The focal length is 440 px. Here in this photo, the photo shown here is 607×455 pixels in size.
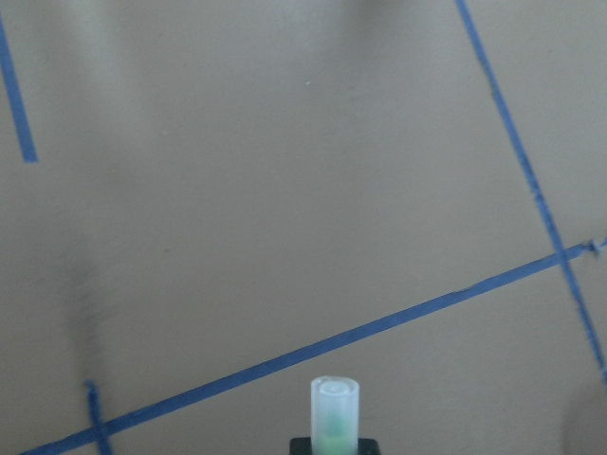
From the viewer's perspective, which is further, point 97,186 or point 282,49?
point 282,49

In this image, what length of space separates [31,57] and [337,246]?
0.944 ft

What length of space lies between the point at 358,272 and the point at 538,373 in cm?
17.7

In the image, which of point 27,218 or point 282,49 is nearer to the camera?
point 27,218

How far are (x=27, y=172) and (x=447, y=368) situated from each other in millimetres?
365

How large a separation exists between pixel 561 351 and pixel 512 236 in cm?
10.7

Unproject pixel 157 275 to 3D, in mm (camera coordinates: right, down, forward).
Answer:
(-112, 35, 339)

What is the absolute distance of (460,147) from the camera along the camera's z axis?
39.7 cm

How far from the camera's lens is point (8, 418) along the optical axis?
0.307 meters

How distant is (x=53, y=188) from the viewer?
337 mm

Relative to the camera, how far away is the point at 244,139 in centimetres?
36.7

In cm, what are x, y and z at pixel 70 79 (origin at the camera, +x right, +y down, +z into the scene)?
(-18.7, -12.1, 35.2)

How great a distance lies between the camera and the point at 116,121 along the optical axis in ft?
1.155

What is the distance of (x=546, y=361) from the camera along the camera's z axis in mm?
377

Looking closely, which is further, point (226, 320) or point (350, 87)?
point (350, 87)

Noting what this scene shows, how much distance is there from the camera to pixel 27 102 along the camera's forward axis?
344mm

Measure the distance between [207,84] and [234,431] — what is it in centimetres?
27.7

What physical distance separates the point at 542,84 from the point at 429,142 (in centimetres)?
13.6

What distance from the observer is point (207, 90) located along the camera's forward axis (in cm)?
36.8

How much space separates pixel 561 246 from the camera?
39.8 centimetres

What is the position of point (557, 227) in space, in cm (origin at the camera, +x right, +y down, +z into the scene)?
(23.0, -0.2, 40.0)
